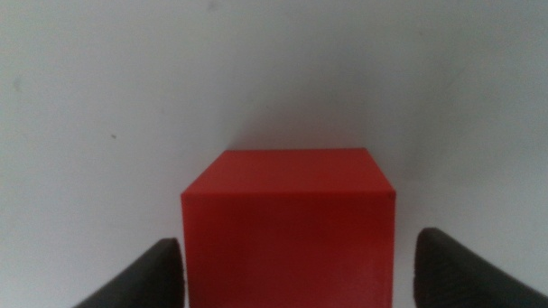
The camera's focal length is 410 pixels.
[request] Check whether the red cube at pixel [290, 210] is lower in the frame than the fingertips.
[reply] no
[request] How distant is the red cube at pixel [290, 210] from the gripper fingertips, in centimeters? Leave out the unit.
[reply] 3
